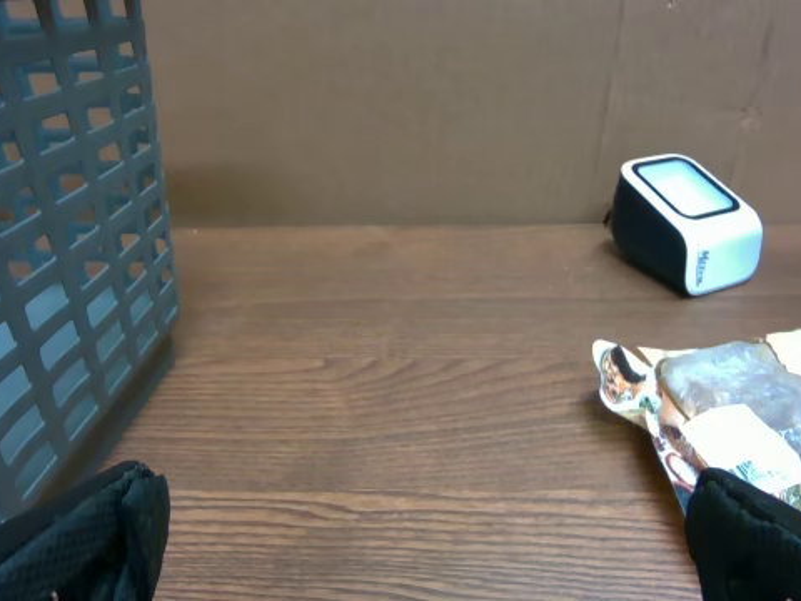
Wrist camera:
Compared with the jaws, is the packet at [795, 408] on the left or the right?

Right

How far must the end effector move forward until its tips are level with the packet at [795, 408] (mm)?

172 millimetres

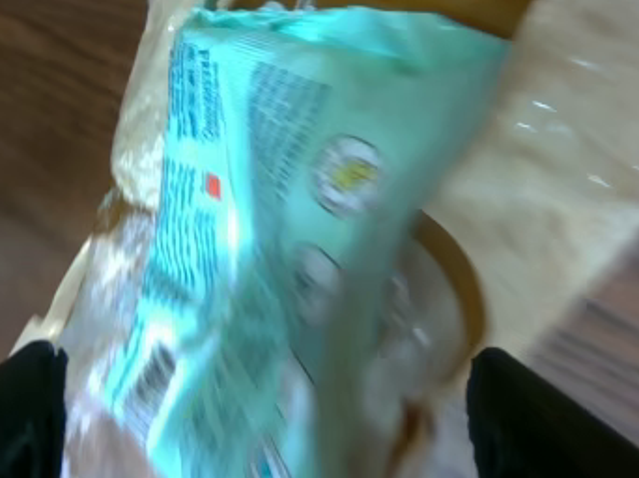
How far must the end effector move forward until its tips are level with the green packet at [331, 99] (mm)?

31 millimetres

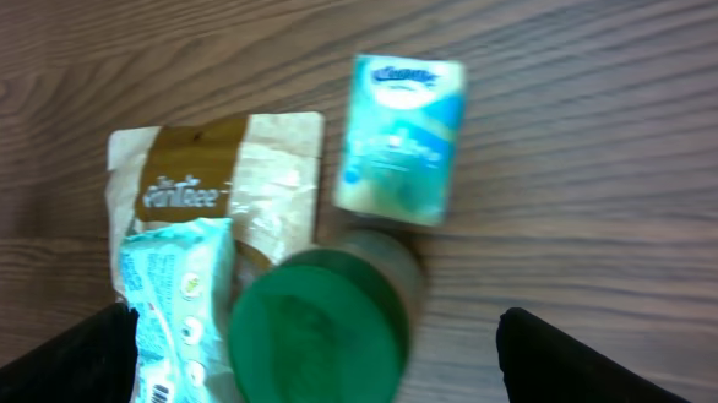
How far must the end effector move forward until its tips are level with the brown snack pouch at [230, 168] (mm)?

126 millimetres

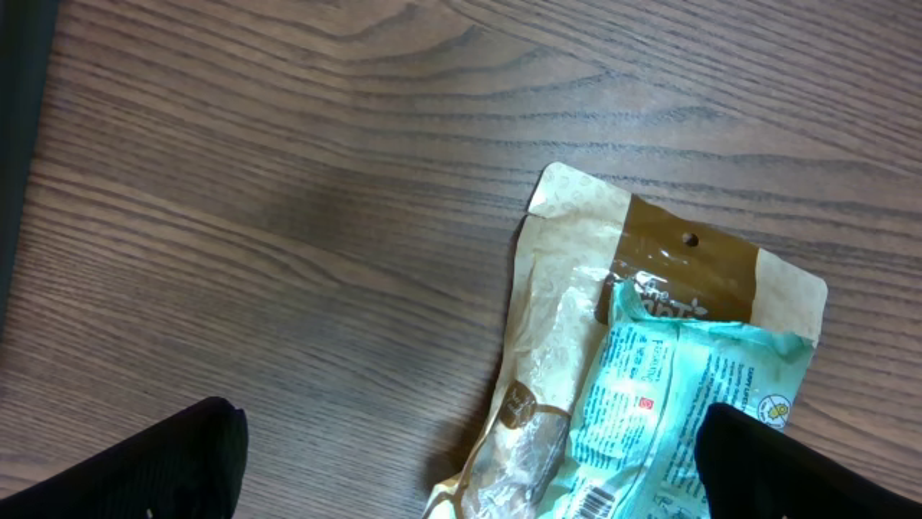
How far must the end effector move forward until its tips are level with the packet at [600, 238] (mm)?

126 millimetres

